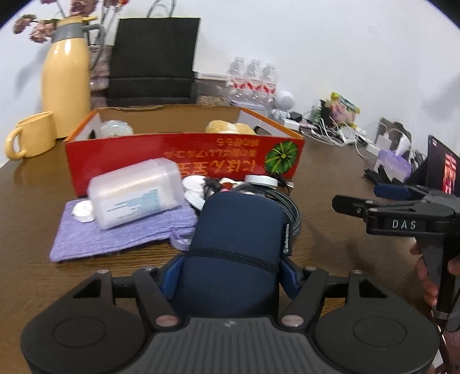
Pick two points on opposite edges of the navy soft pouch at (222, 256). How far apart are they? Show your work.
True size ≈ 5.7 cm
Edge pixels: (188, 253), (278, 263)
Apparent size = √((278 − 188)² + (263 − 253)²) = 91 px
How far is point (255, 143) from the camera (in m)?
0.273
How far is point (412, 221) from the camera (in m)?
0.116
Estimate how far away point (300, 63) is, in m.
0.687
